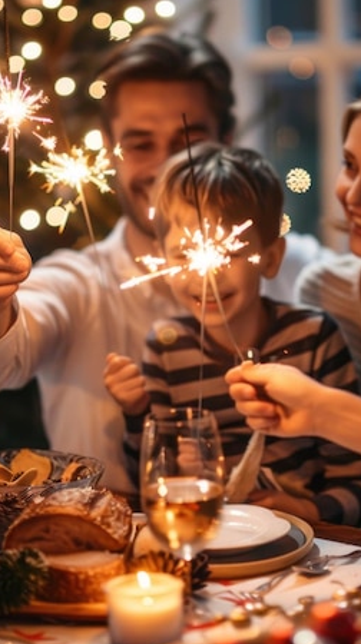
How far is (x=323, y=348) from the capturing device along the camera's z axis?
2051mm

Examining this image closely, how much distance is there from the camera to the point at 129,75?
238 cm

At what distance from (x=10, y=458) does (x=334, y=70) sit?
6.66ft

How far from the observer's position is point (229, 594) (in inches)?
55.0

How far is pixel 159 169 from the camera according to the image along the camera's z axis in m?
2.30

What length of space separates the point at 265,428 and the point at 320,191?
6.17 ft

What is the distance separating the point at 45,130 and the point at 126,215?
647 millimetres

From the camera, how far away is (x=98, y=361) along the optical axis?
7.93ft

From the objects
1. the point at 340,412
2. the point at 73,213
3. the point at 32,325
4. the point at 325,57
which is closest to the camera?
the point at 340,412

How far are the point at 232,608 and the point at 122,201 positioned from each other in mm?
1195

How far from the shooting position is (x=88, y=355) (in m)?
2.42

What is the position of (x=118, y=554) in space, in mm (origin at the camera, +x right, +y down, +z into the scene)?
(-65, 243, 1389)

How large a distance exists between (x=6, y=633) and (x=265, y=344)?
863 millimetres

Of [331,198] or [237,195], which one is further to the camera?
[331,198]

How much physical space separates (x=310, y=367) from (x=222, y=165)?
0.34m

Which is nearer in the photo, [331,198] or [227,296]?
[227,296]

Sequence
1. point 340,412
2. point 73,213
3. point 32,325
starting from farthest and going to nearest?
point 73,213 → point 32,325 → point 340,412

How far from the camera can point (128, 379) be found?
2.08 m

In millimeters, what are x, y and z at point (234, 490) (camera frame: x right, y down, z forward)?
(71, 221, 1745)

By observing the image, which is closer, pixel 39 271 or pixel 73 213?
pixel 39 271

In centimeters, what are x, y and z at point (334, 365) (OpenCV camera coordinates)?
(24, 7, 205)

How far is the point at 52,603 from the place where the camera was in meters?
1.34

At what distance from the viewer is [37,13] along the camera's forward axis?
2987mm
